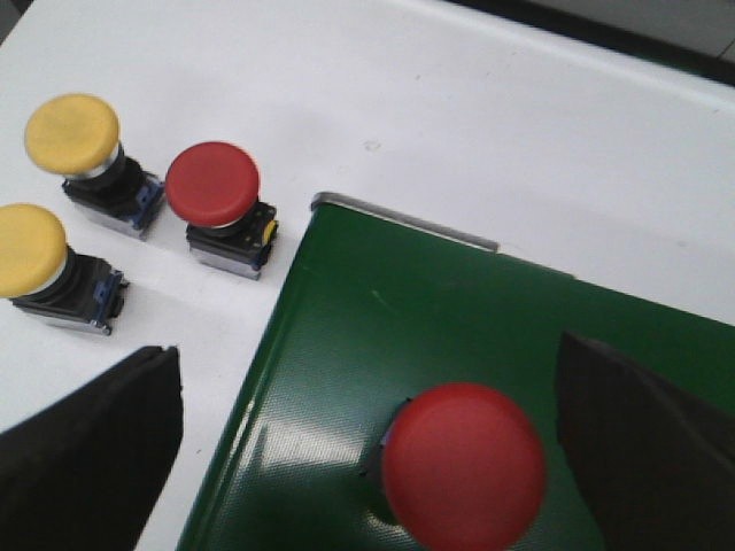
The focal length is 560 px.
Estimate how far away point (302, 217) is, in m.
0.306
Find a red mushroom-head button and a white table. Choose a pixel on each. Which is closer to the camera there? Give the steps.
Red mushroom-head button: pixel (463, 466), depth: about 12.3 cm
White table: pixel (461, 105), depth: about 33.9 cm
Compare the depths: 12.3 < 33.9
Closer to the camera: red mushroom-head button
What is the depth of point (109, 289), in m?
0.270
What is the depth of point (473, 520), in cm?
11.9
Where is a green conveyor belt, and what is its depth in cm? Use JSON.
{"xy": [379, 333], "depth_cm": 21.6}
